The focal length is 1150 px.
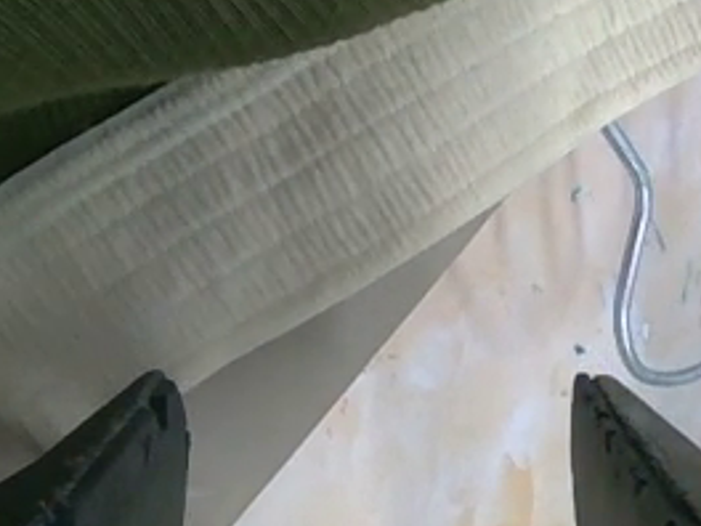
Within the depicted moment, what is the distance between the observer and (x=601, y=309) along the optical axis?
0.26 m

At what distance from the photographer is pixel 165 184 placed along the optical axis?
138mm

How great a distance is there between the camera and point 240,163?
5.50 inches

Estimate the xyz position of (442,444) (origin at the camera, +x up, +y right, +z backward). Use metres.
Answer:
(-0.037, 0.019, -0.231)

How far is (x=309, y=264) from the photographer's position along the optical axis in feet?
0.48

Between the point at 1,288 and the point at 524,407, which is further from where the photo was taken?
the point at 524,407

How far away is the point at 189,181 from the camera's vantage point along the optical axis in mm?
138

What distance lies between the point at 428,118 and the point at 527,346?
0.11m

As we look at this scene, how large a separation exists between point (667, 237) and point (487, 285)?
0.07 m

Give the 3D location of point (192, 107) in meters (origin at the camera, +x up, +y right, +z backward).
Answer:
(0.018, -0.019, -0.136)

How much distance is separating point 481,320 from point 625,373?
55mm

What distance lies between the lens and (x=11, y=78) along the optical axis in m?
0.10

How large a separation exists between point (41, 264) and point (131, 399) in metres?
0.02

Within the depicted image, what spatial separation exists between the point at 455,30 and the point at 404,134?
0.01 m

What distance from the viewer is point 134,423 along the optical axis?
123 mm

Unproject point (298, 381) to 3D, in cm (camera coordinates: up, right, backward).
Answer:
(-1.8, -0.8, -17.1)

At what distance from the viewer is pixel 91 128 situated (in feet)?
0.44

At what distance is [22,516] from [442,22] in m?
0.08

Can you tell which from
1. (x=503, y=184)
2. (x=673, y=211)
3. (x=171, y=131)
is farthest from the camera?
(x=673, y=211)

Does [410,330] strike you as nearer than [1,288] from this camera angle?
No

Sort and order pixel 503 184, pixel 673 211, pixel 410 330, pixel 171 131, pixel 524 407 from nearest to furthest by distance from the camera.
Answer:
pixel 171 131 < pixel 503 184 < pixel 410 330 < pixel 524 407 < pixel 673 211

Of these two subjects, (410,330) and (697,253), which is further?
(697,253)

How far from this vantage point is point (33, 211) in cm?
13.5
